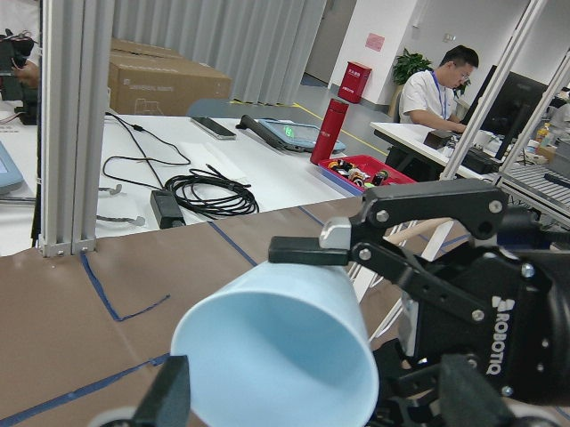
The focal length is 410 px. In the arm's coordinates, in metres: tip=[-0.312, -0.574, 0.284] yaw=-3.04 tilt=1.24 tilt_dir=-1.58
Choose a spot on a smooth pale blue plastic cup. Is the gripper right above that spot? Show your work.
Smooth pale blue plastic cup: at (276, 347)
Where the gripper would land: (319, 363)
Error right in the picture: about -0.008 m
Error up in the picture: about 0.040 m
Picture right, in the arm's axes = (cos(yaw), sin(yaw)) = (cos(-3.04), sin(-3.04)) = (-0.995, -0.101)
Picture up, in the arm's axes = (-sin(yaw), cos(yaw)) = (0.101, -0.995)
Move = error right * picture right + error up * picture up = -0.008 * (-0.995, -0.101) + 0.040 * (0.101, -0.995) = (0.012, -0.039) m
New position = tip + move = (-0.312, -0.574) + (0.012, -0.039) = (-0.300, -0.613) m
Distance to move = sqrt(0.012^2 + (-0.039)^2) = 0.041 m
Lined up (within 0.02 m)? 0.041 >= 0.02, so no
